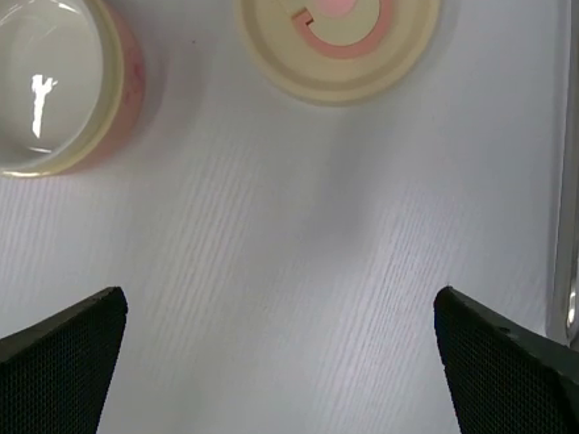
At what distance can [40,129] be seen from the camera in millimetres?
312

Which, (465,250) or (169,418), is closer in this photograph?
(465,250)

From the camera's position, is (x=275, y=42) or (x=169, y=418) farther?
(x=169, y=418)

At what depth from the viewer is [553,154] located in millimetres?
301

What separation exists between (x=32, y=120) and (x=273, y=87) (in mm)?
148

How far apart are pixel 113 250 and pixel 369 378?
18.0cm

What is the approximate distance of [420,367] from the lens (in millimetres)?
318

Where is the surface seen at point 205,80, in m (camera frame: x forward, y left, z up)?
(0.313, 0.050, 0.082)

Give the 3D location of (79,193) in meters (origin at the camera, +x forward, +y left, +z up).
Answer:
(0.325, 0.132, 0.014)

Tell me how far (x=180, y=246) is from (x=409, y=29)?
186 mm

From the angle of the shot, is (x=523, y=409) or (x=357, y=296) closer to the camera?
(x=523, y=409)

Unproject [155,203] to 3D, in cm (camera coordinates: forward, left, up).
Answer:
(32.1, 8.3, 0.9)

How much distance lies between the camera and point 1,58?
309mm

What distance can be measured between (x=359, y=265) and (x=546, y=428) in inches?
9.06

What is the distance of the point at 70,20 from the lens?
1.012 feet

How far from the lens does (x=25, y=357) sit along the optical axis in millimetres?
93

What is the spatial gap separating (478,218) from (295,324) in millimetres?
128

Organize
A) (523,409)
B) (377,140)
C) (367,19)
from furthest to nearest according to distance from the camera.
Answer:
(377,140), (367,19), (523,409)

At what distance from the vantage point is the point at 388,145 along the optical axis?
30.8 centimetres

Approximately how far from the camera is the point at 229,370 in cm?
32.7

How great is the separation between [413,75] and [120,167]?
0.187 meters

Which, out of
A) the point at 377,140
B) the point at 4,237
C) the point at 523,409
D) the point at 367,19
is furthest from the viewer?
the point at 4,237

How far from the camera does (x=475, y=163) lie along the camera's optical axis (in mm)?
305
